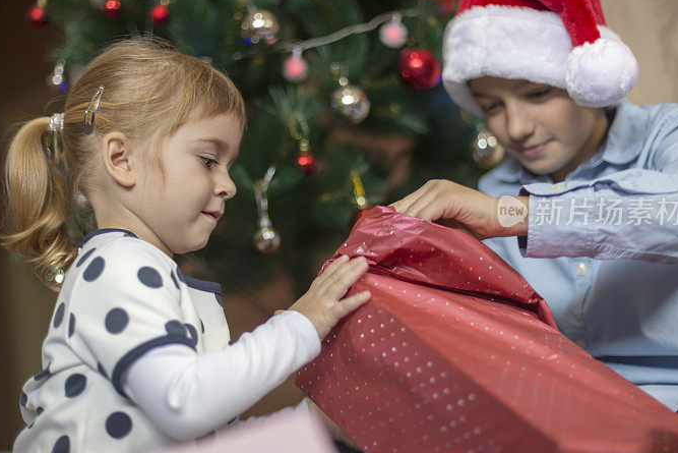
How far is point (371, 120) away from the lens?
4.54 ft

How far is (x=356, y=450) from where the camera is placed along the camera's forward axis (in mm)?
843

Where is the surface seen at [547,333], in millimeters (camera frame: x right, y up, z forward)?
(208, -106, 680)

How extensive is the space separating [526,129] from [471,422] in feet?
1.76

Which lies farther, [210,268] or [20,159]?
[210,268]

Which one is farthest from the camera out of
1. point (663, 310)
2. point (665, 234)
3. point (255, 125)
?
point (255, 125)

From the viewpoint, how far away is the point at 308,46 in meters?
1.29

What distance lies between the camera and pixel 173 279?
2.30ft

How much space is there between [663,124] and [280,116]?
63cm

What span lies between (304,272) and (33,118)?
27.3 inches

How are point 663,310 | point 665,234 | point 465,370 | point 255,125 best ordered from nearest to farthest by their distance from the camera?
point 465,370 < point 665,234 < point 663,310 < point 255,125

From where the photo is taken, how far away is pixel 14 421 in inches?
82.5

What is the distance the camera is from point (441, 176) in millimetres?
1485

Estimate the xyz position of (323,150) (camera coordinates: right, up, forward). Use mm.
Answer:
(-31, 156, 1372)

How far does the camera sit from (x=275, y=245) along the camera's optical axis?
122cm

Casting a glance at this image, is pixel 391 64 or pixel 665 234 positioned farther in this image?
pixel 391 64

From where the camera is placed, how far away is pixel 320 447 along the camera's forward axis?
32cm

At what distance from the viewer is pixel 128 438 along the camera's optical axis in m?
0.64

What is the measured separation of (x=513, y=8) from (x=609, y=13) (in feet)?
2.26

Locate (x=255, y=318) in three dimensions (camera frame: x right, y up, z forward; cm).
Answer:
(-23, -25, 183)

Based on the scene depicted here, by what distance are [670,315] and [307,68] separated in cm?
75
